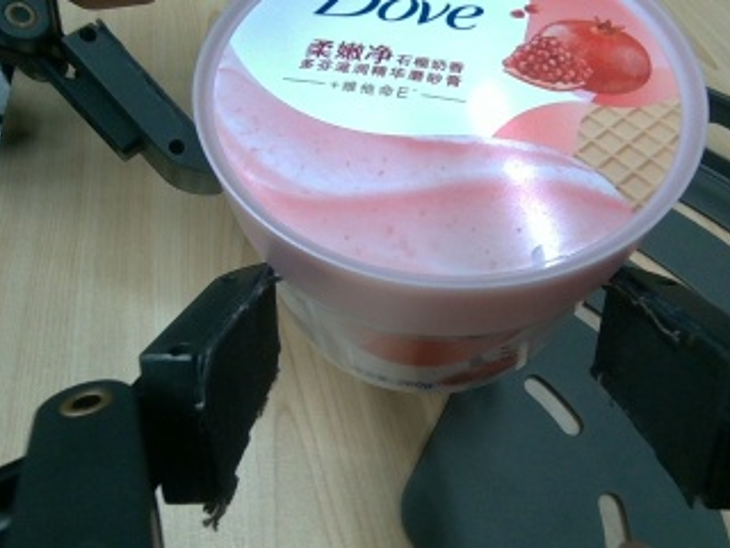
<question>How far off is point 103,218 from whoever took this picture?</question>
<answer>0.238m.</answer>
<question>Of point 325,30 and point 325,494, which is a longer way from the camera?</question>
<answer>Point 325,494.</answer>
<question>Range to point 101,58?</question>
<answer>0.105m.</answer>
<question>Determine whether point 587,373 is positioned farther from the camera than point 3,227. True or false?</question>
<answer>False.</answer>
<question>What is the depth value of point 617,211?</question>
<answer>0.066m.</answer>
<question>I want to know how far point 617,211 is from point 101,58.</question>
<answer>0.104m.</answer>
